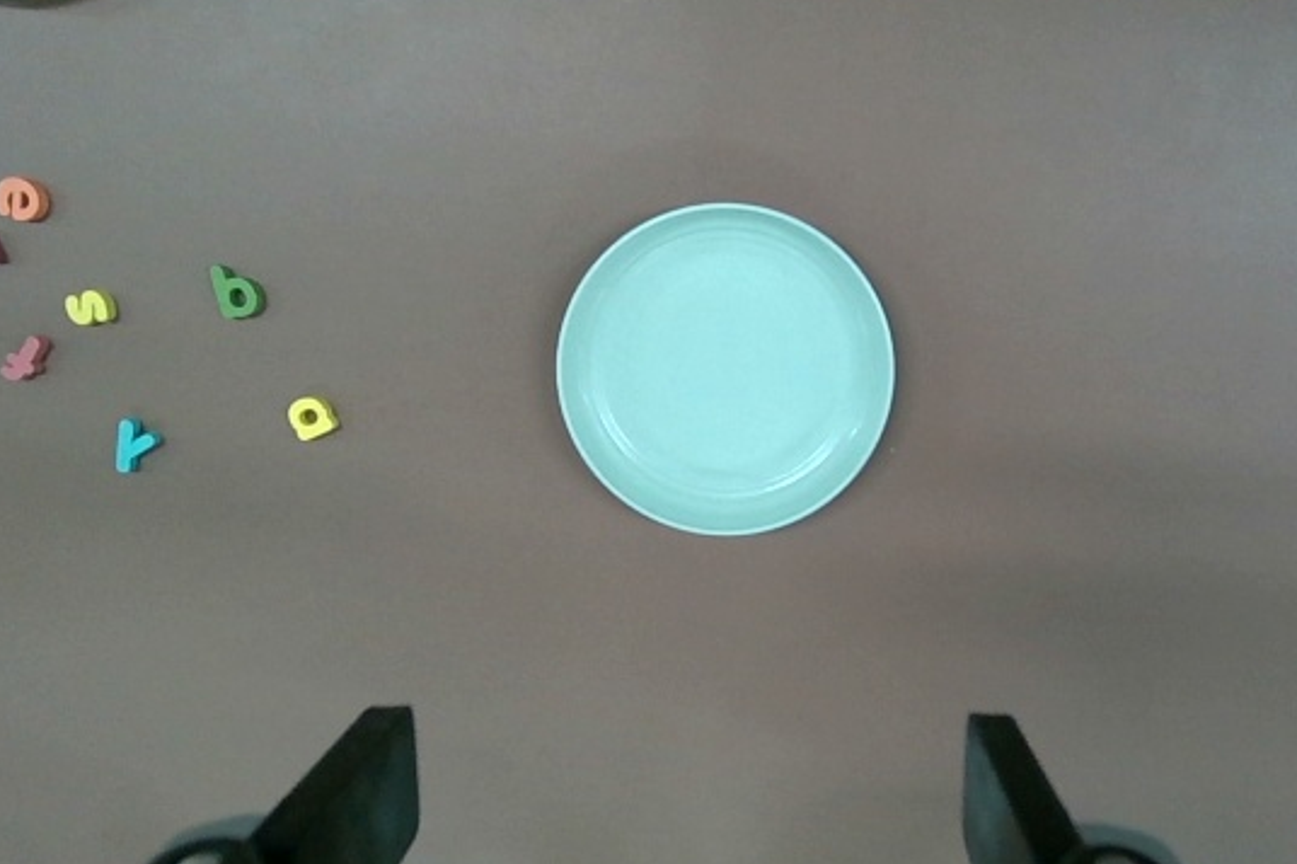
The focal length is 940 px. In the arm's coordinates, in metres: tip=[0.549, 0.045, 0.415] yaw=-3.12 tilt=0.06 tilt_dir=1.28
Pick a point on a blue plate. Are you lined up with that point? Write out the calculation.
Blue plate: at (724, 354)
Going straight down, the gripper lands at: (749, 371)
Error right in the picture ≈ -0.015 m
Error up in the picture ≈ 0.011 m
Picture right, in the arm's axes = (cos(yaw), sin(yaw)) = (cos(-3.12), sin(-3.12)) = (-1.000, -0.022)
Picture up, in the arm's axes = (-sin(yaw), cos(yaw)) = (0.022, -1.000)
Move = error right · picture right + error up · picture up = -0.015 · (-1.000, -0.022) + 0.011 · (0.022, -1.000) = (0.015, -0.011) m
Goal = tip + move = (0.549, 0.045) + (0.015, -0.011) = (0.564, 0.034) m
Distance to move = √(0.015² + (-0.011)²) = 0.019 m
Lined up (within 0.02 m)? 0.019 < 0.02, so yes
